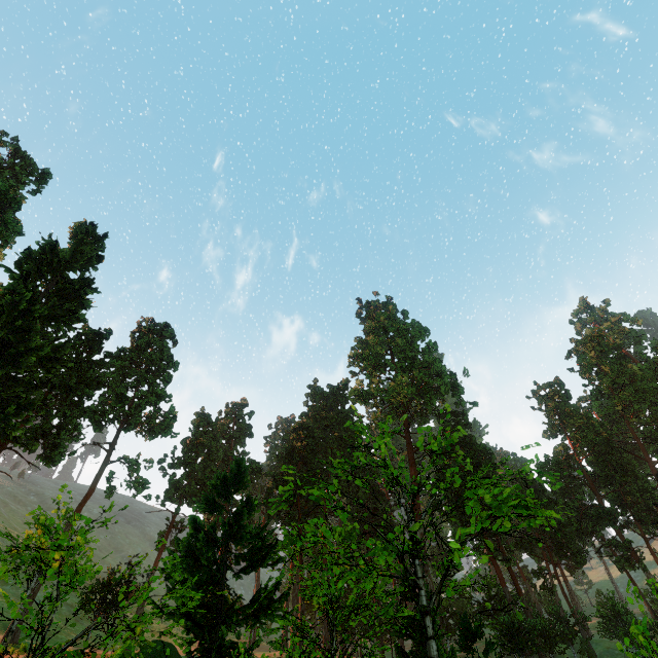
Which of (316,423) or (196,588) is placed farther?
(316,423)

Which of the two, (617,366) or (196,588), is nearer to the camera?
(196,588)

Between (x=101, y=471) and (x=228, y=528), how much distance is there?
71.9ft

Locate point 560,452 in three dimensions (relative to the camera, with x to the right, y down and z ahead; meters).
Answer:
(40.96, 21.89, 58.12)

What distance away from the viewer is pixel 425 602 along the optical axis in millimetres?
12719

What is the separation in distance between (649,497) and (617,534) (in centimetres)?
665

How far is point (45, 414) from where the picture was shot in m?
28.7

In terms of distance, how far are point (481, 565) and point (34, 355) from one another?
88.5 m

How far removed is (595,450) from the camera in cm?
5097

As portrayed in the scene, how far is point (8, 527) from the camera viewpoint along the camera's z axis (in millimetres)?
60625

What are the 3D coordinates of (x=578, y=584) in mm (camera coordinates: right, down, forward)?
(55936, 57320, 73812)

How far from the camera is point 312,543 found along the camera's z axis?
14.0 meters

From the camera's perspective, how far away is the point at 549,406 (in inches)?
2223

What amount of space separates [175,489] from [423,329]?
44.3 m

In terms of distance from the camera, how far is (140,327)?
39156 mm

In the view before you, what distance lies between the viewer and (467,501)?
13.9 metres

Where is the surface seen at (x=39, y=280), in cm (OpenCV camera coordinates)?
(-2603, -439, 2959)

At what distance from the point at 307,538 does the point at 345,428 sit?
4176 cm

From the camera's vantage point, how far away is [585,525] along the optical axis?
51.6 metres

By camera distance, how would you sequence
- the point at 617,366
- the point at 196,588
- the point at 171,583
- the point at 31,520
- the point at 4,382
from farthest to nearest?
the point at 31,520 > the point at 617,366 > the point at 4,382 > the point at 196,588 > the point at 171,583

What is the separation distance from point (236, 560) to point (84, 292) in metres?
26.4

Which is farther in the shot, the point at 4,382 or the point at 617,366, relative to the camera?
the point at 617,366

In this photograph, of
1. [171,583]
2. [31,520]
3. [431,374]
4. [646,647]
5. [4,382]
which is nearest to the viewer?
[646,647]
